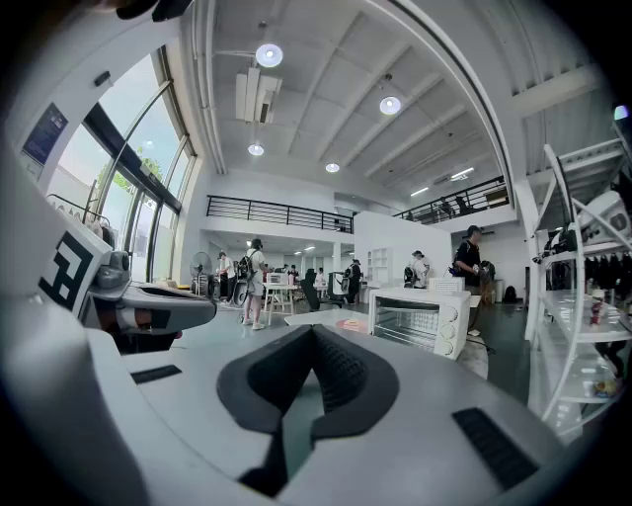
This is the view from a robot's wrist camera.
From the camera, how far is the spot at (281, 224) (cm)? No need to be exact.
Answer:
roughly 517 cm
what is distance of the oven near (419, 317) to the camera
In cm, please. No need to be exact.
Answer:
roughly 68 cm
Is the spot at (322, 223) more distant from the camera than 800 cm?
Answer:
no
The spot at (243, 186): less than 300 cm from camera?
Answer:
no
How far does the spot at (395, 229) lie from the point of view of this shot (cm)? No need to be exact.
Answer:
roughly 432 cm
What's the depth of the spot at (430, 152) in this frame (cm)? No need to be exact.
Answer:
roughly 390 cm
